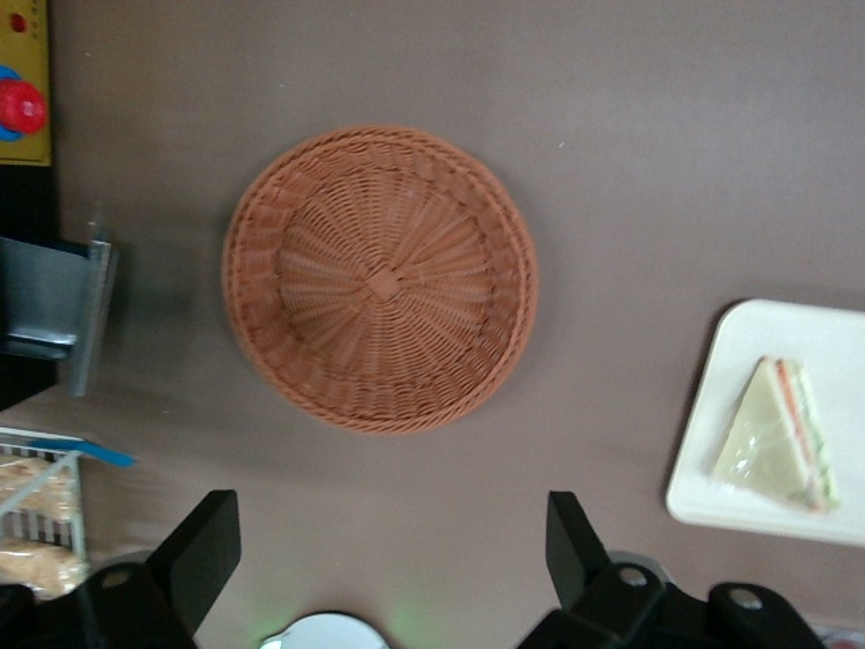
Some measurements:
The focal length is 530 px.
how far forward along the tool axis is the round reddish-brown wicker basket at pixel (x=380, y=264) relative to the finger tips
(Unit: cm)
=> ~36.9 centimetres
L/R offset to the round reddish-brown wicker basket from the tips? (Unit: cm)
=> left 4.1 centimetres
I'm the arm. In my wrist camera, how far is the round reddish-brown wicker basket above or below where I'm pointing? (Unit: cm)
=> up 5.8 centimetres
